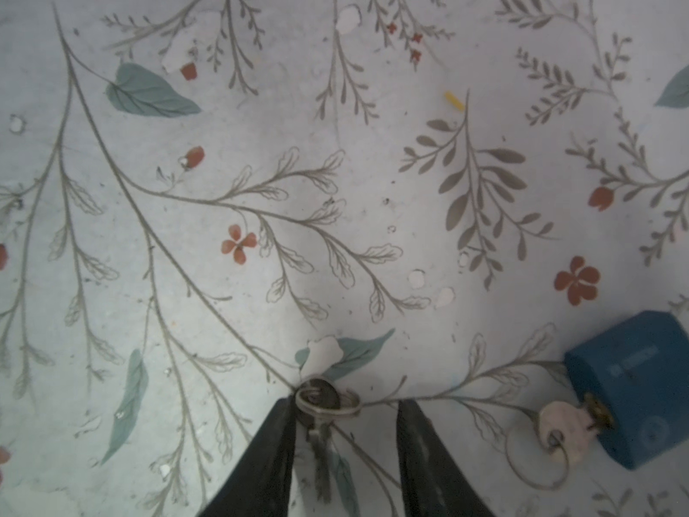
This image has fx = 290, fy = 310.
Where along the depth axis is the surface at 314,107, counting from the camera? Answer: I'd say 11 centimeters.
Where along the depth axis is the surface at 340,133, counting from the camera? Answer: I'd say 11 centimeters.
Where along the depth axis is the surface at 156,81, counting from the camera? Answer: I'd say 10 centimeters.
